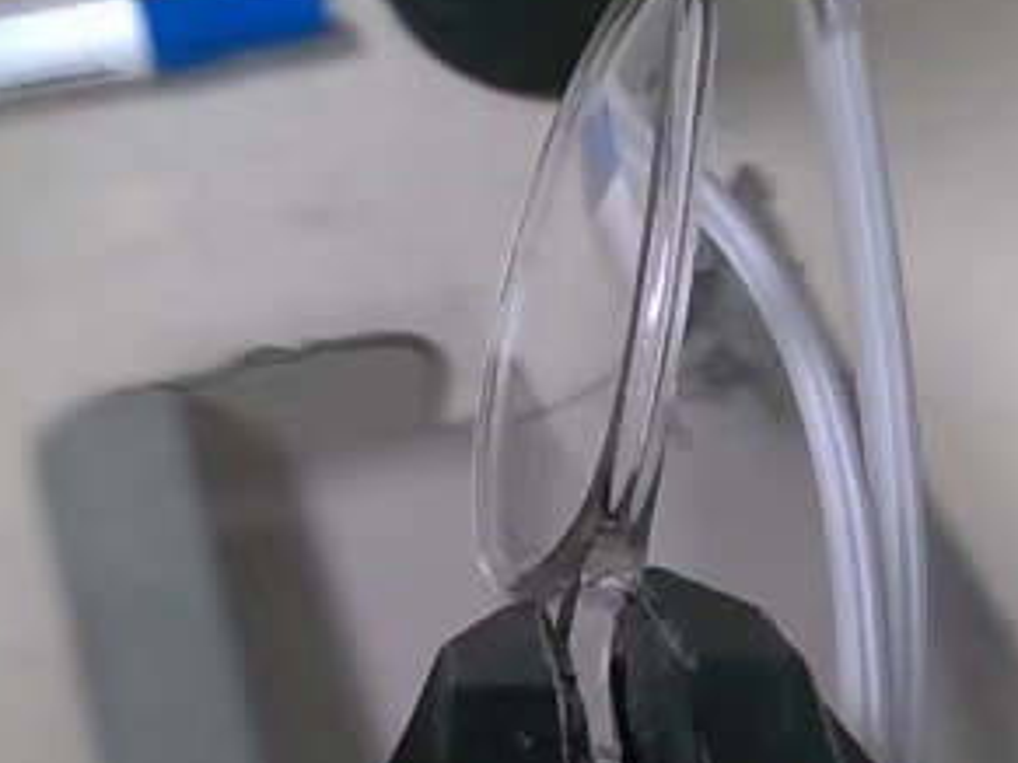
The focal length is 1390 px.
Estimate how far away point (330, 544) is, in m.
0.18
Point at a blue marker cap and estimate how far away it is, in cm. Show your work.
Position in the image: (201, 22)
Endpoints: (151, 33), (327, 4)
Size in the image = √((327 − 151)² + (33 − 4)²) = 178 px
Physical size ≈ 3.0 cm
Depth = focal length × physical size / size in the image = 1390 × 3.0 / 178 = 23.4 cm
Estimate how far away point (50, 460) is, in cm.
18.8
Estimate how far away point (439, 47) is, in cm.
23.3
